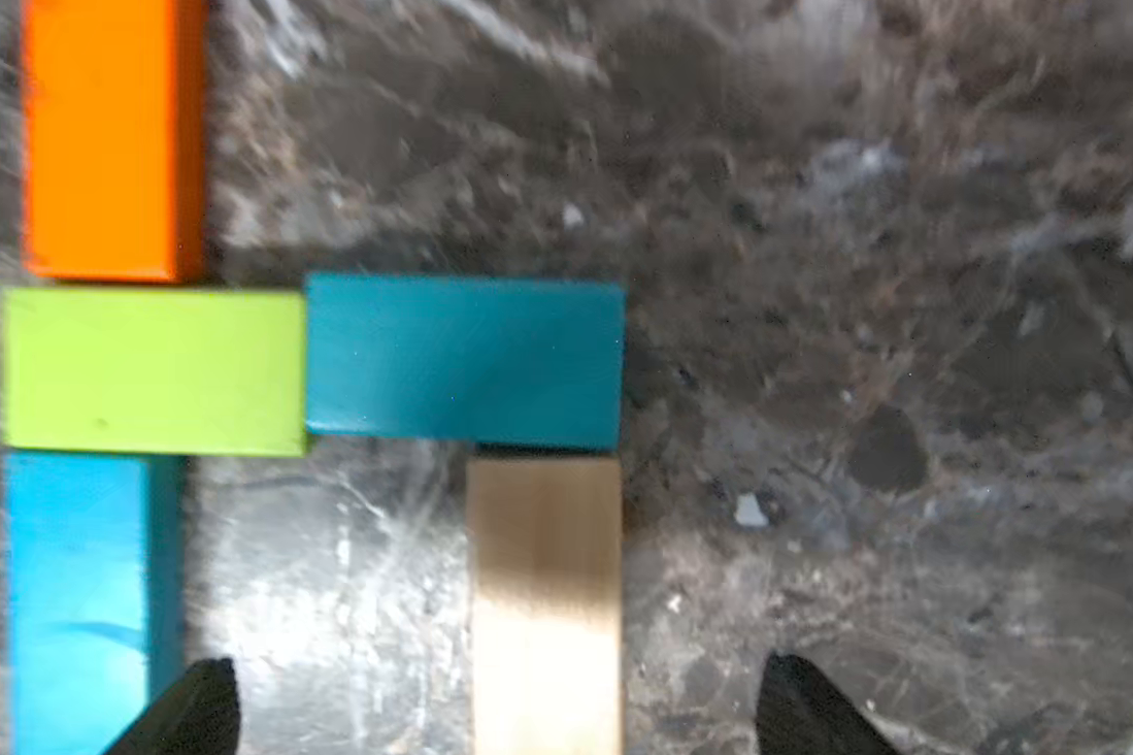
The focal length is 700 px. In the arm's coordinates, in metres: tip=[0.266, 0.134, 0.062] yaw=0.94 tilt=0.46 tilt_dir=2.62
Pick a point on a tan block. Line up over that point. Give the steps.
Tan block: at (540, 625)
Where the gripper would land: (502, 572)
Gap right in the image ~ 0.008 m
Gap up in the image ~ -0.010 m
Image right, in the arm's axes = (cos(yaw), sin(yaw)) = (cos(0.94), sin(0.94)) = (0.590, 0.808)
Image up, in the arm's axes = (-sin(yaw), cos(yaw)) = (-0.808, 0.590)
Move = gap right * image right + gap up * image up = 0.008 * (0.590, 0.808) + (-0.010) * (-0.808, 0.590) = (0.013, 0.001) m
New position = tip + move = (0.266, 0.134) + (0.013, 0.001) = (0.279, 0.135) m
Distance to move = sqrt(0.013**2 + 0.001**2) = 0.013 m
Already lined up (within 0.02 m)? 0.013 < 0.02, so yes
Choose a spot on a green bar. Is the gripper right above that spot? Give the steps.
Green bar: at (152, 371)
Where the gripper would land: (502, 572)
Gap right in the image ~ -0.068 m
Gap up in the image ~ 0.036 m
Image right, in the arm's axes = (cos(yaw), sin(yaw)) = (cos(0.94), sin(0.94)) = (0.590, 0.808)
Image up, in the arm's axes = (-sin(yaw), cos(yaw)) = (-0.808, 0.590)
Move = gap right * image right + gap up * image up = -0.068 * (0.590, 0.808) + 0.036 * (-0.808, 0.590) = (-0.069, -0.034) m
New position = tip + move = (0.266, 0.134) + (-0.069, -0.034) = (0.197, 0.100) m
Distance to move = sqrt((-0.069)**2 + (-0.034)**2) = 0.077 m
Lined up (within 0.02 m)? 0.077 >= 0.02, so no
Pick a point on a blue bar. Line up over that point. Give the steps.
Blue bar: at (88, 625)
Where the gripper would land: (502, 572)
Gap right in the image ~ -0.083 m
Gap up in the image ~ -0.012 m
Image right, in the arm's axes = (cos(yaw), sin(yaw)) = (cos(0.94), sin(0.94)) = (0.590, 0.808)
Image up, in the arm's axes = (-sin(yaw), cos(yaw)) = (-0.808, 0.590)
Move = gap right * image right + gap up * image up = -0.083 * (0.590, 0.808) + (-0.012) * (-0.808, 0.590) = (-0.039, -0.074) m
New position = tip + move = (0.266, 0.134) + (-0.039, -0.074) = (0.227, 0.060) m
Distance to move = sqrt((-0.039)**2 + (-0.074)**2) = 0.084 m
Already lined up (within 0.02 m)? 0.084 >= 0.02, so no
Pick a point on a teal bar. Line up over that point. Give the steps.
Teal bar: at (460, 357)
Where the gripper would land: (502, 572)
Gap right in the image ~ -0.008 m
Gap up in the image ~ 0.039 m
Image right, in the arm's axes = (cos(yaw), sin(yaw)) = (cos(0.94), sin(0.94)) = (0.590, 0.808)
Image up, in the arm's axes = (-sin(yaw), cos(yaw)) = (-0.808, 0.590)
Move = gap right * image right + gap up * image up = -0.008 * (0.590, 0.808) + 0.039 * (-0.808, 0.590) = (-0.036, 0.017) m
New position = tip + move = (0.266, 0.134) + (-0.036, 0.017) = (0.230, 0.151) m
Distance to move = sqrt((-0.036)**2 + 0.017**2) = 0.040 m
Already lined up (within 0.02 m)? 0.040 >= 0.02, so no
